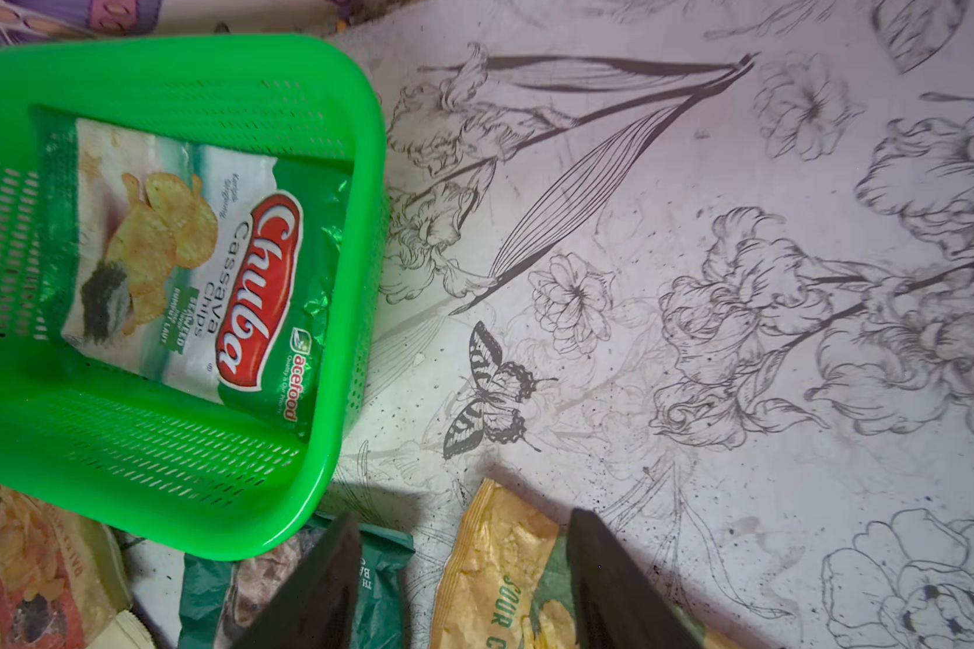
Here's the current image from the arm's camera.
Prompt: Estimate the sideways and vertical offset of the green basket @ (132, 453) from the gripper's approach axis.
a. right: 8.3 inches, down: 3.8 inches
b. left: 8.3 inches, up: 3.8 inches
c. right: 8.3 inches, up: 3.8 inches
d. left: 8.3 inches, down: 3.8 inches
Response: d. left: 8.3 inches, down: 3.8 inches

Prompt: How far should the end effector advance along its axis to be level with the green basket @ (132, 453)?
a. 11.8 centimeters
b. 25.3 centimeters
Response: a. 11.8 centimeters

